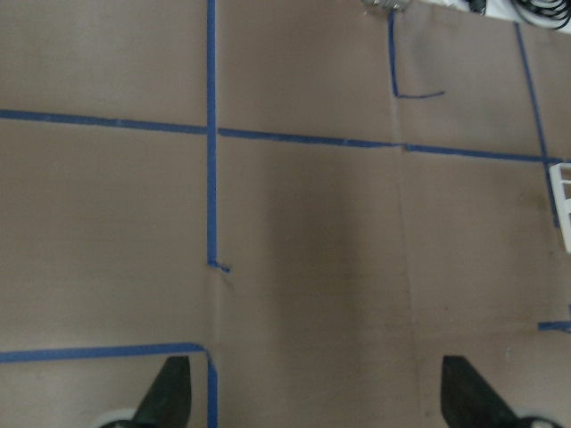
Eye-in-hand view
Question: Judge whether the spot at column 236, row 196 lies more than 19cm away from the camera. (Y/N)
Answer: Y

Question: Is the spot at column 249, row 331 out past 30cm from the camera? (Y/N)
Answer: Y

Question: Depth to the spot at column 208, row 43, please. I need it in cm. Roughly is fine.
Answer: 50cm

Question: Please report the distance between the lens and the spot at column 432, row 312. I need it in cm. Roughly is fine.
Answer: 51cm

